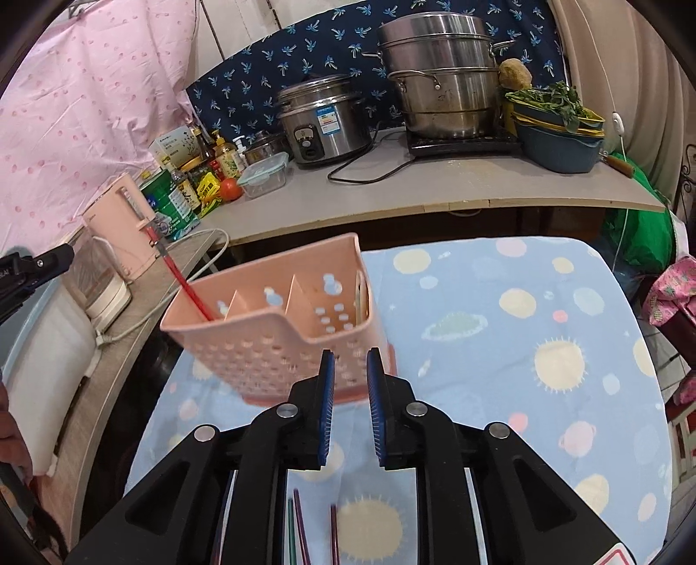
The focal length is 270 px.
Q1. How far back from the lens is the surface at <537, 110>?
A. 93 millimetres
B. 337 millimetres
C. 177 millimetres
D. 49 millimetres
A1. B

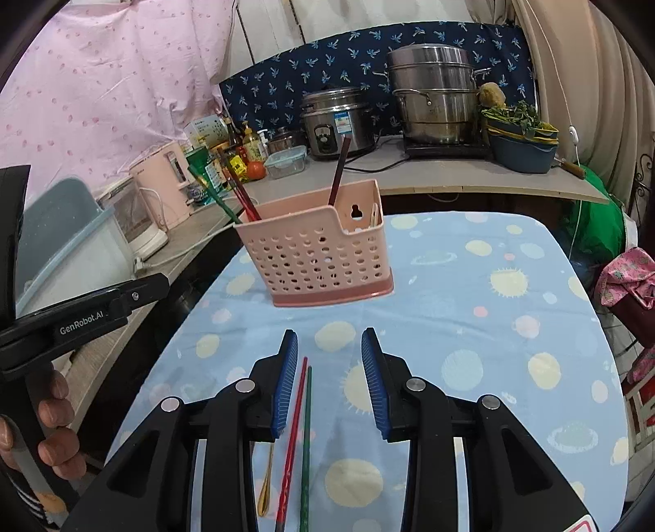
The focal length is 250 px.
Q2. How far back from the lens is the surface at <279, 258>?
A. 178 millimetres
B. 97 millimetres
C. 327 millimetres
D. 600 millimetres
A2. C

